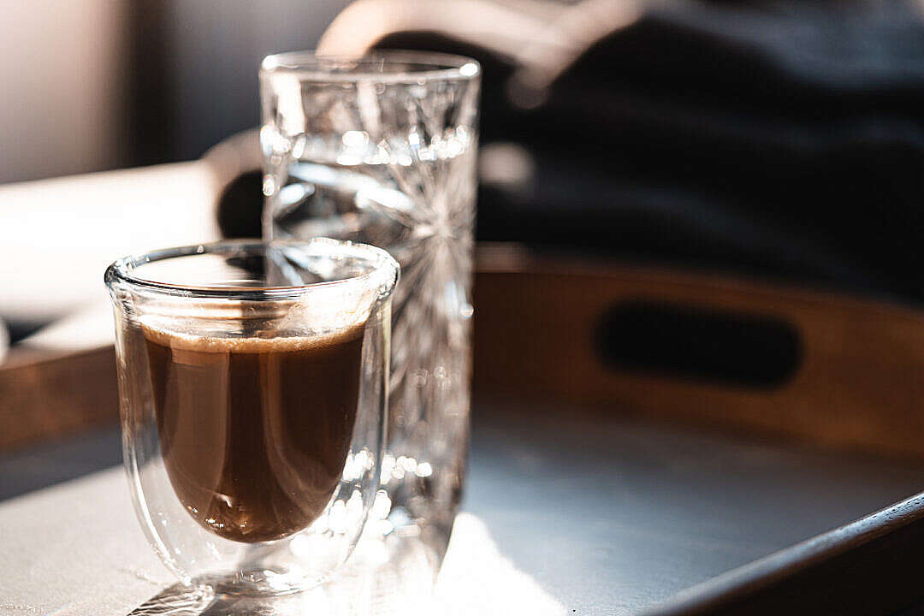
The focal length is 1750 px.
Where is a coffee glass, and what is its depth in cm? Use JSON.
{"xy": [252, 405], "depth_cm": 40.6}
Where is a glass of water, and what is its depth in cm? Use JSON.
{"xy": [408, 210], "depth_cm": 49.2}
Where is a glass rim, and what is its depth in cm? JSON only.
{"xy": [251, 293], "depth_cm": 39.9}
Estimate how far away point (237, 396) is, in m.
0.404
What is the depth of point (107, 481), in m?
0.512
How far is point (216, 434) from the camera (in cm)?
40.8
